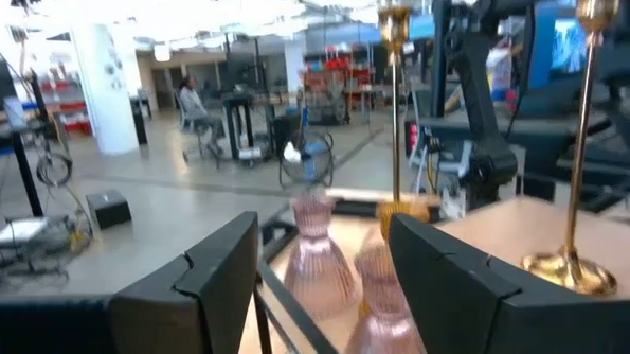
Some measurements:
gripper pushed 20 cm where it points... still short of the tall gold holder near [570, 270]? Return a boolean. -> False
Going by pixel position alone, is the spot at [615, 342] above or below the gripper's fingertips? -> Below.
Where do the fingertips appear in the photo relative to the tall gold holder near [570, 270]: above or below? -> Above.
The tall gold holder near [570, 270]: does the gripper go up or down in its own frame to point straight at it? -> Down.
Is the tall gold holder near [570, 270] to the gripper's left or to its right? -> Right.
